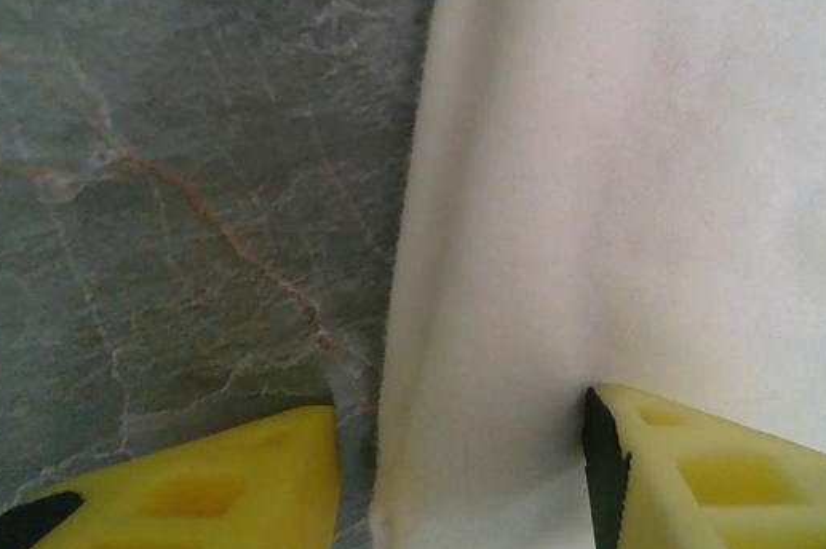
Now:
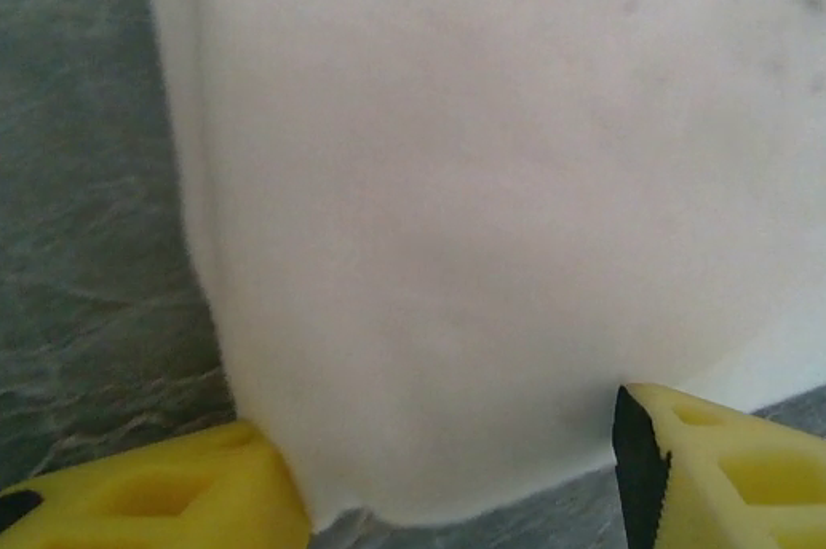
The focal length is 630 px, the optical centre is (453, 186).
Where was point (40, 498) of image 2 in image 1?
on the gripper
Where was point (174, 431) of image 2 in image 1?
on the gripper
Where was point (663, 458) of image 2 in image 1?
on the gripper
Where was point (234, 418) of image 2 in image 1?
on the gripper
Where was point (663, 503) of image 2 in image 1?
on the gripper
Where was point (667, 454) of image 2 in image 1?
on the gripper
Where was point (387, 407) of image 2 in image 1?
out of view
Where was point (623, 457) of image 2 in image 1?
on the gripper
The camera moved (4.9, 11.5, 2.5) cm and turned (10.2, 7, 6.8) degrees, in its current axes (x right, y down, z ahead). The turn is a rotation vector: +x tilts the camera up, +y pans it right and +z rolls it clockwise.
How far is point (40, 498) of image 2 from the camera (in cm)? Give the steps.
Same point in image 1: it moves with the camera, so can't triangulate
Depth by eye ≈ 6.6 cm
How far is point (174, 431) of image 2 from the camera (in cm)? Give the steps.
Same point in image 1: it moves with the camera, so can't triangulate
Depth by eye ≈ 8.7 cm
